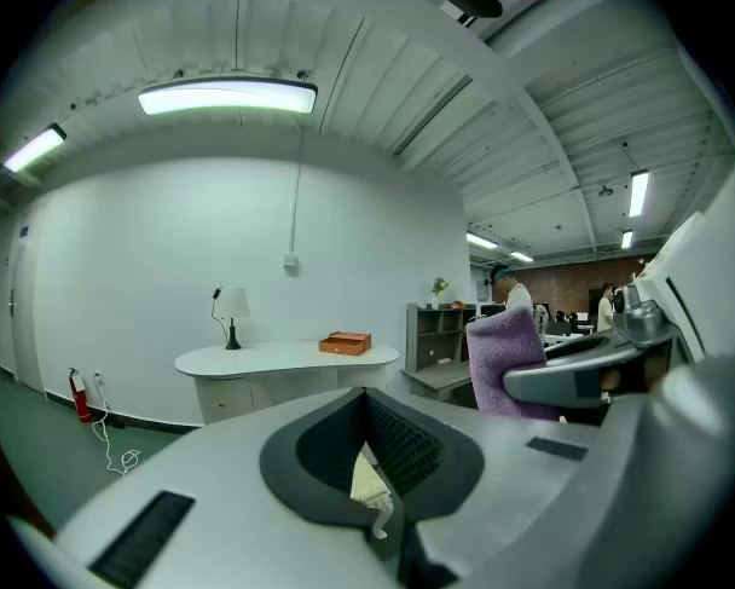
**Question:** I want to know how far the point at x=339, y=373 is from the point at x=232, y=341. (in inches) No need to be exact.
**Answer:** 27

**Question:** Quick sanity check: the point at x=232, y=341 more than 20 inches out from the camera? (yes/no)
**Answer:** Yes.

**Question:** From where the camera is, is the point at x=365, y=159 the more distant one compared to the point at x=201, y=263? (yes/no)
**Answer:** Yes.

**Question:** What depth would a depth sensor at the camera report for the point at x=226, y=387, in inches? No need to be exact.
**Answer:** 25

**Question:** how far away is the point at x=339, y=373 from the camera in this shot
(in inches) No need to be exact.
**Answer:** 38

